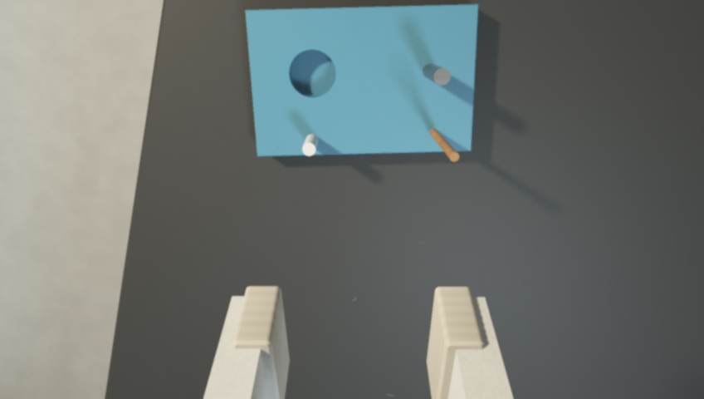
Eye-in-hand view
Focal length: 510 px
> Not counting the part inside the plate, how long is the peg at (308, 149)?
24 mm
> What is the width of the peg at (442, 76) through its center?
8 mm
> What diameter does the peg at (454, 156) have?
4 mm
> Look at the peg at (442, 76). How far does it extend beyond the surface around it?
38 mm
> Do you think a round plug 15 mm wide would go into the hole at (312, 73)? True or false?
true
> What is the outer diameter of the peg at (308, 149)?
7 mm
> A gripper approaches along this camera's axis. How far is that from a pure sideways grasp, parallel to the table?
72°
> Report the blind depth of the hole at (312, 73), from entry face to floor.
12 mm
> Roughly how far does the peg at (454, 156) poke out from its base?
59 mm
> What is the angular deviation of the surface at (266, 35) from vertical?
90°
